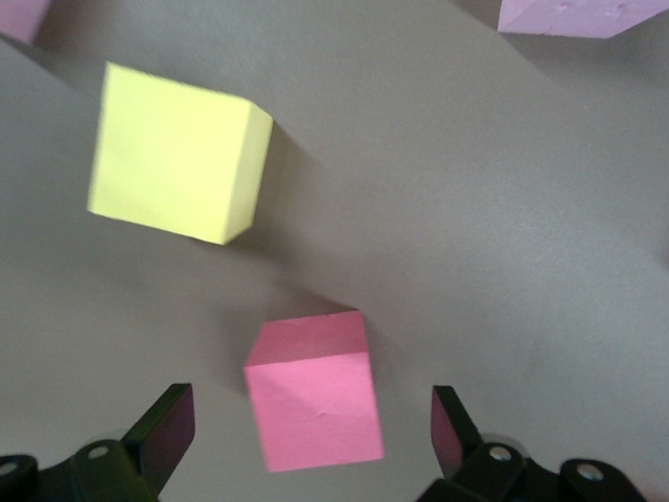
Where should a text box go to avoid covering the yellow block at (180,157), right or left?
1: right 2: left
1: right
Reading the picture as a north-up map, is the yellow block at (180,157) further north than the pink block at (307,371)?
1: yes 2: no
1: yes
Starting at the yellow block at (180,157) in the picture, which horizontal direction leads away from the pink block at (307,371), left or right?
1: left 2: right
1: left
